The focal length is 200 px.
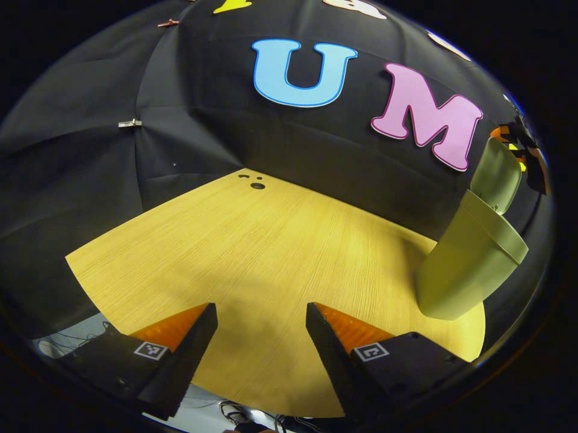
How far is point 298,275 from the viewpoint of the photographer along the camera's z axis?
1.208 feet

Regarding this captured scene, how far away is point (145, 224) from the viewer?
369 millimetres

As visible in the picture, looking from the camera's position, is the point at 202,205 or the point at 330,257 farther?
the point at 202,205

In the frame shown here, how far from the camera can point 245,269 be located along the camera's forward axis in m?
0.35

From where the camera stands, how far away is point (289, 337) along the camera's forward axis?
0.24 meters

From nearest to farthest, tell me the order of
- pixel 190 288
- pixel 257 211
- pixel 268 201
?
pixel 190 288 → pixel 257 211 → pixel 268 201

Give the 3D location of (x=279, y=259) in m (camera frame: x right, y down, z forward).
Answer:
(-0.019, 0.102, 0.394)

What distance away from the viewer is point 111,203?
50.8 cm

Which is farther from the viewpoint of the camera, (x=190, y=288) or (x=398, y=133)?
(x=398, y=133)

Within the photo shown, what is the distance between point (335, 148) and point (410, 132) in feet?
0.87

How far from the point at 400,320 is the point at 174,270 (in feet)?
1.54

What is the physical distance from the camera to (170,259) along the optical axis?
0.31m

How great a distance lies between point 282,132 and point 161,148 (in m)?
0.49

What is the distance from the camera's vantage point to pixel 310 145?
0.60 m

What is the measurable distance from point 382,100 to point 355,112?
0.11m

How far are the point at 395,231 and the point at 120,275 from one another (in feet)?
2.67

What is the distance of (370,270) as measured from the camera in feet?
1.40

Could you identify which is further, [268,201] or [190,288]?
[268,201]

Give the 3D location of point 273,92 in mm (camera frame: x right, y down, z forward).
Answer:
(-31, -451, 496)

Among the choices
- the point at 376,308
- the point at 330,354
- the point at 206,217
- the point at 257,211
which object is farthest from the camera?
the point at 257,211

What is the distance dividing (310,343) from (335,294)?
12.7cm

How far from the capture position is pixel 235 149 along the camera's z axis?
698mm

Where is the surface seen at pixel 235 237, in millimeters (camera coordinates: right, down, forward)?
(-122, 54, 422)
